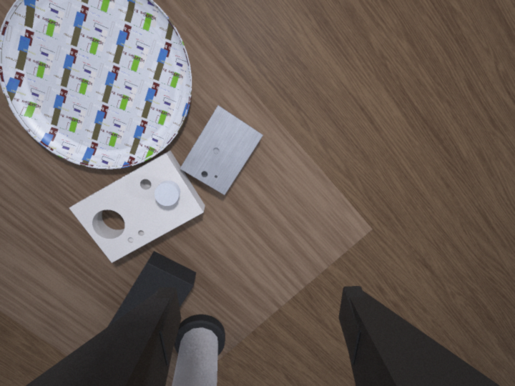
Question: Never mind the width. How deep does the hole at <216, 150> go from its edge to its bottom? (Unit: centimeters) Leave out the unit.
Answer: 0.4

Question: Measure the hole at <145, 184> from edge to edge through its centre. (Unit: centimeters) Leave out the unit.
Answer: 1.6

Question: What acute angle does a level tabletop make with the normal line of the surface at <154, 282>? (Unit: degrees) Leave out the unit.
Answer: 90

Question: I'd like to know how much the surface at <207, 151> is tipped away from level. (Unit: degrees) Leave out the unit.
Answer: 0

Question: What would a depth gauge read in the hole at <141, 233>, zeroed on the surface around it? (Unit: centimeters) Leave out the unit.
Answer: 0.7

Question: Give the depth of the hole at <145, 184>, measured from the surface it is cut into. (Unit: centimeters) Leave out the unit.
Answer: 1.9

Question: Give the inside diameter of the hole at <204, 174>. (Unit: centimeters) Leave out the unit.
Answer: 1.0

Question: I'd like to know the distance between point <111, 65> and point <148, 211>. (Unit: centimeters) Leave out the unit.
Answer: 21.1

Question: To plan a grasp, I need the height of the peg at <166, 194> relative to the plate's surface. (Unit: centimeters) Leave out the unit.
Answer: 1.8

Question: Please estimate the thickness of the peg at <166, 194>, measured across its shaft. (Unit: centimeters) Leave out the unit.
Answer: 3.3

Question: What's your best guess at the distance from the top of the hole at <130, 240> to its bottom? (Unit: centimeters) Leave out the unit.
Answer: 0.4

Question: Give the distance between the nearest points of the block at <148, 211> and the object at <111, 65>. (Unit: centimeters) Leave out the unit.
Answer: 0.4

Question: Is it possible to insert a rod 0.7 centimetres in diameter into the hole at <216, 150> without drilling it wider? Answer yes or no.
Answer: yes

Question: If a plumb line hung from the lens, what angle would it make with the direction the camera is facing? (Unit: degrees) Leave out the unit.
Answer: 16

